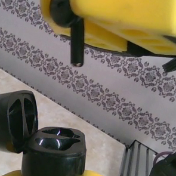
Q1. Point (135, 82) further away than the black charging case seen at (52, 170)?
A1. yes

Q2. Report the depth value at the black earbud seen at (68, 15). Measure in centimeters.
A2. Its depth is about 8.7 centimeters.

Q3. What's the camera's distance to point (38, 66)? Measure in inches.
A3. Around 32.6 inches.

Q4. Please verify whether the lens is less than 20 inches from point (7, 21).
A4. no

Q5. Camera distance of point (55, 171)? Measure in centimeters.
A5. Roughly 6.6 centimeters.

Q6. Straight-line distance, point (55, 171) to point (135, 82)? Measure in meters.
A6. roughly 0.715 meters

